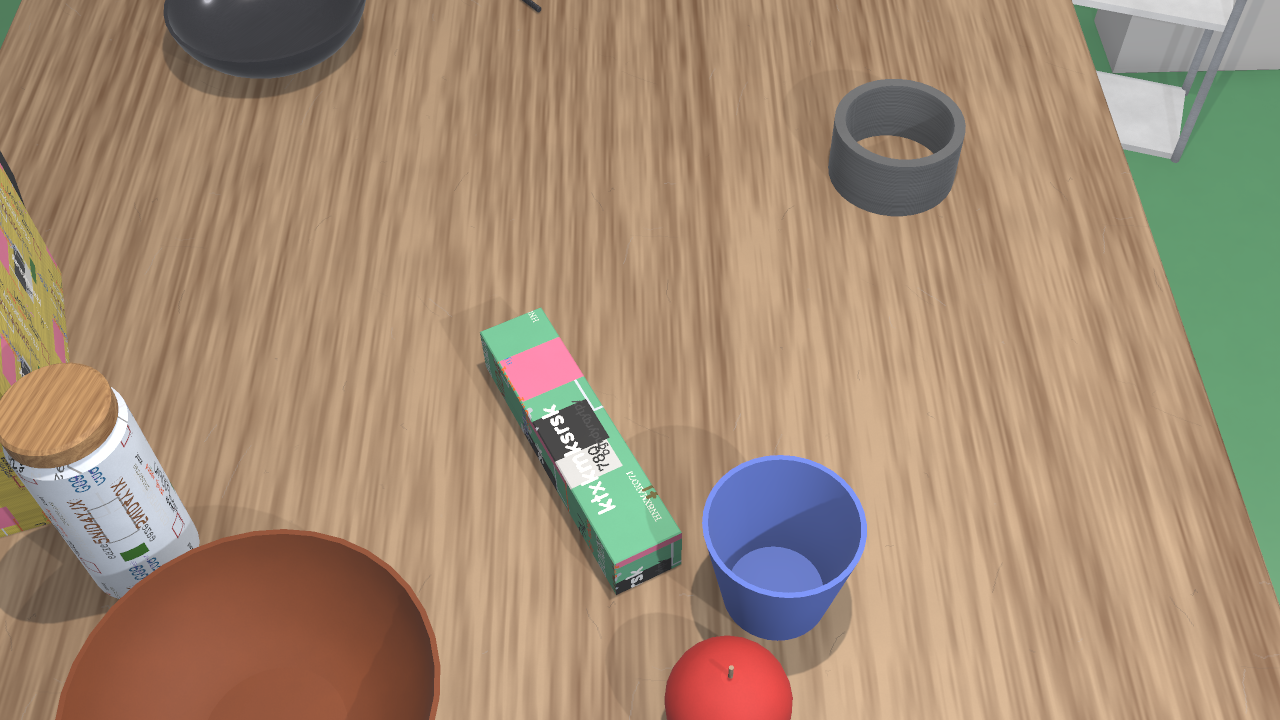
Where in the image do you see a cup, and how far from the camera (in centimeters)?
[782, 542], 76.0 centimeters

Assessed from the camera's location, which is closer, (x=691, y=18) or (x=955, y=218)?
(x=955, y=218)

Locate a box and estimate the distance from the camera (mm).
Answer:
[582, 452], 765 mm

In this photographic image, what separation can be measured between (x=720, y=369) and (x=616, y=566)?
177 millimetres

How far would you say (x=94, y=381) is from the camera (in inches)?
25.89

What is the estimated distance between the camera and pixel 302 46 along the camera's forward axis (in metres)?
1.047

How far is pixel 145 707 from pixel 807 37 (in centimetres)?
69.2

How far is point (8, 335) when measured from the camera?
73.5cm

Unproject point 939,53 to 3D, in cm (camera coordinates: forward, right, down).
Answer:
(103.5, 23.7, -24.2)

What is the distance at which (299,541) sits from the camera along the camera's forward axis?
716mm

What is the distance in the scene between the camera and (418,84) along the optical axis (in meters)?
1.023

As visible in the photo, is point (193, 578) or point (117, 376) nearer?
point (193, 578)

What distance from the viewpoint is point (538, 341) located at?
81.7cm

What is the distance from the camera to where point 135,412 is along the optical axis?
0.835 metres

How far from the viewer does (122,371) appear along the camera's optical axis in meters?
0.856

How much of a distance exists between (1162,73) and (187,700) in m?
1.885

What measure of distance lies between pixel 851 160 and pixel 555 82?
0.253m

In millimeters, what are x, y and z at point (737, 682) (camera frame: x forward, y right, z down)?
(652, 49, 161)

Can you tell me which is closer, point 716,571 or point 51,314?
point 716,571
